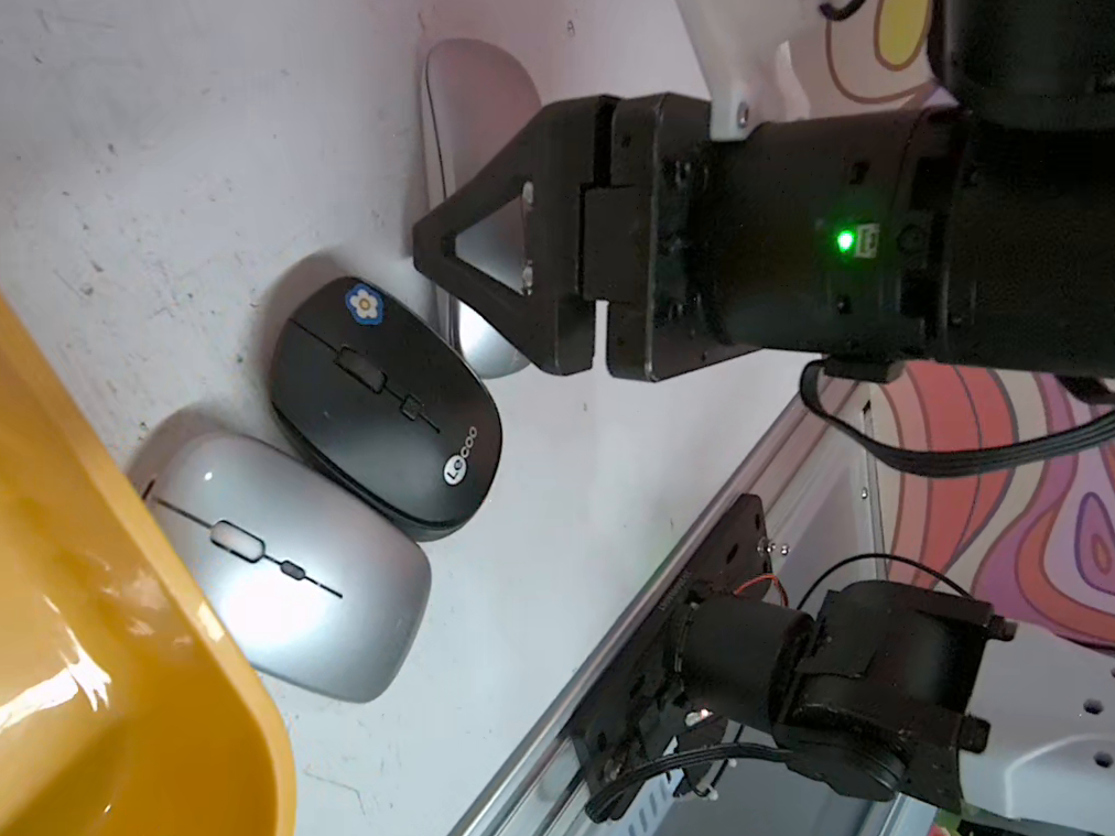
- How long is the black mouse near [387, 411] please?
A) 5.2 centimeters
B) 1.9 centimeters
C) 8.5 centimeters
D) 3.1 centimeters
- C)
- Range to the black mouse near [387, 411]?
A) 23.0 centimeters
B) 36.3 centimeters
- A)
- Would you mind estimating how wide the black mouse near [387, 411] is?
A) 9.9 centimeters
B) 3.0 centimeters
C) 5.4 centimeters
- C)
